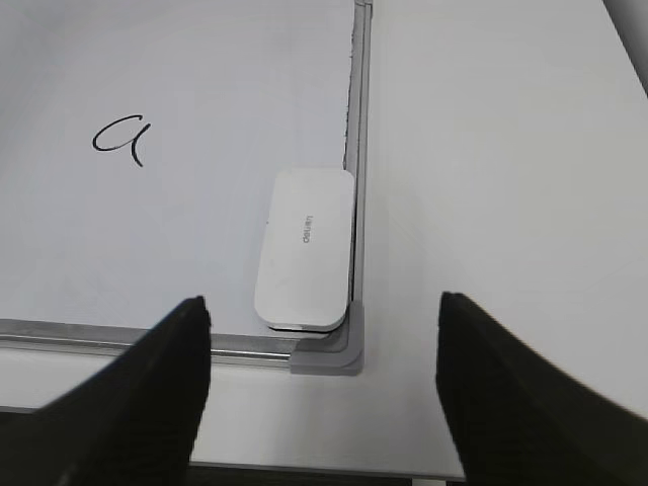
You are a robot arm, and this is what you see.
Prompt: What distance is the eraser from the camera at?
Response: It's about 35.0 centimeters away.

